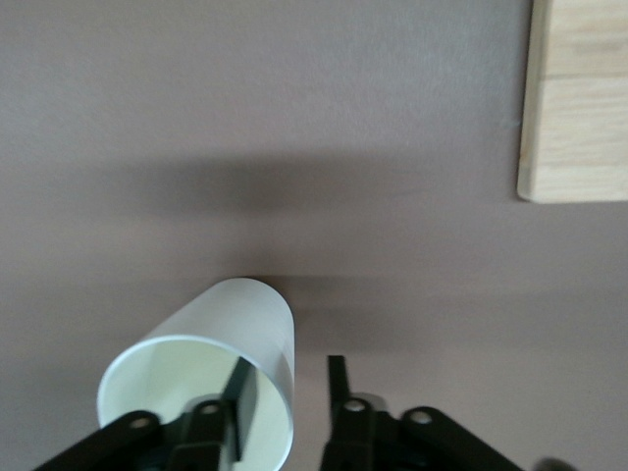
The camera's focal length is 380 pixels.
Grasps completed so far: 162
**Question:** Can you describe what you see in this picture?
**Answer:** Two black gripper fingers are at a white cup on a plain greyish surface, with the corner of a light wooden board at the upper right.

**Question:** the depth at the surface at (179, 219), in mm? Number only.
**Answer:** 207

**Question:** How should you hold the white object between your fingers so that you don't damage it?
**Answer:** Grip its rim gently.

**Question:** Estimate the distance between the camera and the surface at (209, 251). In mm, please. Number only.
**Answer:** 211

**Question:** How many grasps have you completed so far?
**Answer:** 162 grasps

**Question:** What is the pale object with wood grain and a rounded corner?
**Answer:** It looks like a wooden board.

**Question:** depth of the spot located at (211, 368)
In mm, please. Number only.
**Answer:** 200

**Question:** How far does the surface at (156, 82) lie from the point of view of this shot, in mm? Number only.
**Answer:** 188

